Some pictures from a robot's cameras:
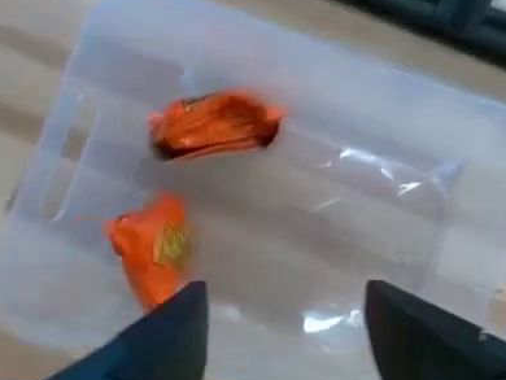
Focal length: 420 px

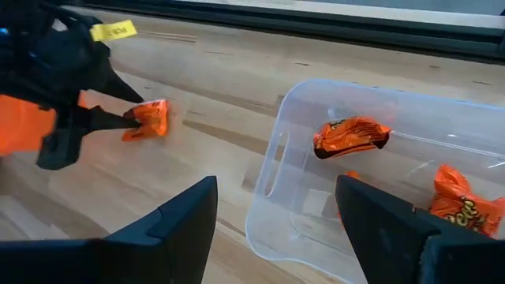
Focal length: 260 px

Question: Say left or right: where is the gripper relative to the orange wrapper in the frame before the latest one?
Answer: Right

